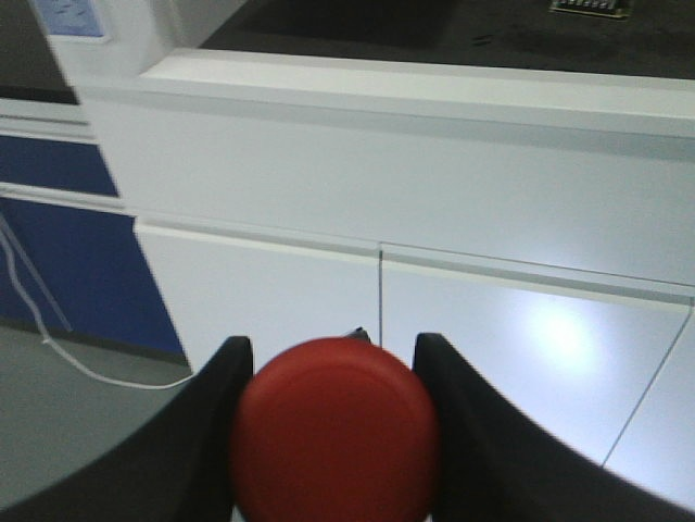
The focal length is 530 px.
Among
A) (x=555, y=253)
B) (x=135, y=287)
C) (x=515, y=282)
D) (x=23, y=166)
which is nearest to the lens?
(x=555, y=253)

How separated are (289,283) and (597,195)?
0.41 metres

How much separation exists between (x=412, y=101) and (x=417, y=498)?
0.47 metres

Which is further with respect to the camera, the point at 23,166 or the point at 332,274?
the point at 23,166

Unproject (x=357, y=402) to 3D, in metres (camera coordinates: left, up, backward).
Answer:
(-0.004, -0.029, -0.093)

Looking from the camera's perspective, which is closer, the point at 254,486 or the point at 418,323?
the point at 254,486

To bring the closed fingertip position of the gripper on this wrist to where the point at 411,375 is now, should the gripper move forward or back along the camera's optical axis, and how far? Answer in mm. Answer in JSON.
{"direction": "back", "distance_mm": 20}

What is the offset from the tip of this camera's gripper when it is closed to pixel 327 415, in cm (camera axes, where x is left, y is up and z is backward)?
(0.2, -0.1, 2.8)

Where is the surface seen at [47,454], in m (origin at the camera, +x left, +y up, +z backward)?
(0.666, -0.502, -1.249)

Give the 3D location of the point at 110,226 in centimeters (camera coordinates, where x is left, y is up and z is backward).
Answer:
(41.7, 1.8, -99.8)

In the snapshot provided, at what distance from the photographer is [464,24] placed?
2.128 ft

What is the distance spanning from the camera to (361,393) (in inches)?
3.70

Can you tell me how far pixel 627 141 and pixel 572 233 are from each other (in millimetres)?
117

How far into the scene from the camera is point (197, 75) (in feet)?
1.92

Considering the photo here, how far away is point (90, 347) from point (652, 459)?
130.8cm

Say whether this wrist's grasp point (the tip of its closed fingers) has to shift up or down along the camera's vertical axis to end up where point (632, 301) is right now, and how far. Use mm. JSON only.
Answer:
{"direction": "down", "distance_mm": 44}

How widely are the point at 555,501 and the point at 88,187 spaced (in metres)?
0.99

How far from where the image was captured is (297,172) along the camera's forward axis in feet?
2.04

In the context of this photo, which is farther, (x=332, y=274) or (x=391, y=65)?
(x=332, y=274)

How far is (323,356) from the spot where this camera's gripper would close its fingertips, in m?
0.03

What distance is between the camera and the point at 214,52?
24.18 inches

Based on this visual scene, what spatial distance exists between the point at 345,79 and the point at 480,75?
0.437ft

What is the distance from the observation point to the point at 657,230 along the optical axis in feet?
1.79

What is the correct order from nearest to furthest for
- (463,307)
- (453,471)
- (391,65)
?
(453,471), (391,65), (463,307)

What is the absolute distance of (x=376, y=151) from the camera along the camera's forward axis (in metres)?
0.57

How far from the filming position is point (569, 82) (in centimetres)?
50.7

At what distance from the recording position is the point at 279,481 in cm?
9.0
